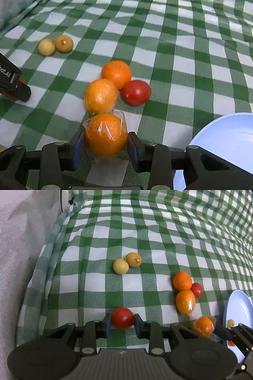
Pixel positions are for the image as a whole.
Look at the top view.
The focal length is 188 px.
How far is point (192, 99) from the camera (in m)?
0.216
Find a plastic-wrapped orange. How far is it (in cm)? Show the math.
Location: (106, 135)
Endpoints: (102, 113), (109, 157)
Size in pixels = sqrt((109 - 102)^2 + (157 - 113)^2) = 45 px
True size: about 3.3 cm
Distance from the camera = focal length * true size / size in pixels = 188 * 3.3 / 45 = 13.8 cm
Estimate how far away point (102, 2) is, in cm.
38.7
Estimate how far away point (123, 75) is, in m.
0.215
